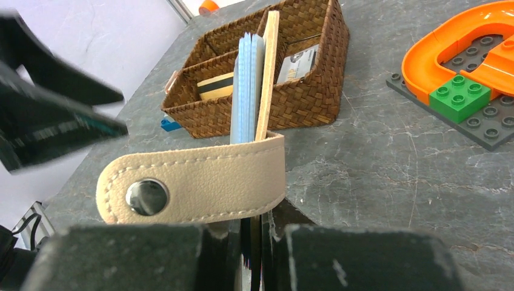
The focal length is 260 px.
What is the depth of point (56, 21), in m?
0.654
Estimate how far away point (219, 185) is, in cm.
7.2
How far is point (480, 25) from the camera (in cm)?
25.5
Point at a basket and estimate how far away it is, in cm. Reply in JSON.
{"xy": [305, 100], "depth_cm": 29.7}
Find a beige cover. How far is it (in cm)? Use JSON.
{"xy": [223, 180], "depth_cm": 7.2}
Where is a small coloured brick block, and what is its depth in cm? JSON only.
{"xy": [459, 98], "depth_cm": 22.6}
